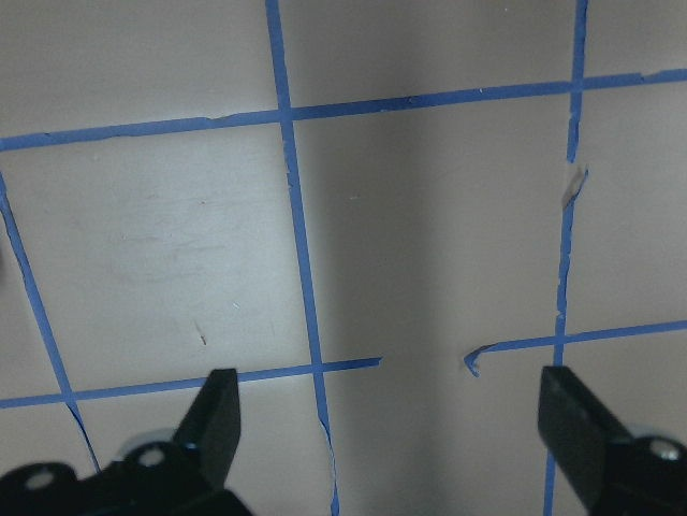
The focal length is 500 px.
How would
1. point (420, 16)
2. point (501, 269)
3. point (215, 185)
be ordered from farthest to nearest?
point (501, 269) > point (215, 185) > point (420, 16)

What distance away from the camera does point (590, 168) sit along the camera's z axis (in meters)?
0.43

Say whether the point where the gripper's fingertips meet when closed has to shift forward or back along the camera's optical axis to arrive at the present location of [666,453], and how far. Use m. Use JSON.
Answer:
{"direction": "back", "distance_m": 0.063}

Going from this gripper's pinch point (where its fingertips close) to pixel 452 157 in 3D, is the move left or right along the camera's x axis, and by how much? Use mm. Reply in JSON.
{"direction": "right", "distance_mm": 73}

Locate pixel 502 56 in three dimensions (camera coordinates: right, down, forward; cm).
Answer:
(11.9, -15.8, 39.7)

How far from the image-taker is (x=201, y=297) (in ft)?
1.47

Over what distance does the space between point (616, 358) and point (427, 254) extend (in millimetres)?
229

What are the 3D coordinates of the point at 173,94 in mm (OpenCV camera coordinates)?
(-139, -126, 389)

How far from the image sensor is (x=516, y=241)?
452 mm

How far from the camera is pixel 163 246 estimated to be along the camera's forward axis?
1.412 ft

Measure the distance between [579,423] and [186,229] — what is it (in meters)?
0.37

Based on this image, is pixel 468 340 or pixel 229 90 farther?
pixel 468 340

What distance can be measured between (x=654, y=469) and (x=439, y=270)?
0.36m

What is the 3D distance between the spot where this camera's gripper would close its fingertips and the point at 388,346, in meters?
0.33

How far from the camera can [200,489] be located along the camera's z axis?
0.278 feet

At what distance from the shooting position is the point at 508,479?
548 millimetres

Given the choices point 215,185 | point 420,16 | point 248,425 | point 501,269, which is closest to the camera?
point 420,16

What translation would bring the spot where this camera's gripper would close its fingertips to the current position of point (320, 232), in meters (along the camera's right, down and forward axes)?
(-0.039, -0.059, 0.277)

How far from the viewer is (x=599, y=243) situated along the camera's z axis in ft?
1.50

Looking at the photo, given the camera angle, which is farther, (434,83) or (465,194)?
(465,194)

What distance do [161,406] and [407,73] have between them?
0.38 meters

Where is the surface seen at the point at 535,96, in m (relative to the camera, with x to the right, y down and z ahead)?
(0.149, -0.131, 0.409)

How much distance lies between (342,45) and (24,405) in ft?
1.44

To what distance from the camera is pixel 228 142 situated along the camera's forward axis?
40.5 cm

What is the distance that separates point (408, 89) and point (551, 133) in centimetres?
12.7

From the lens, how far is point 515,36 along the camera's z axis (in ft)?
1.29
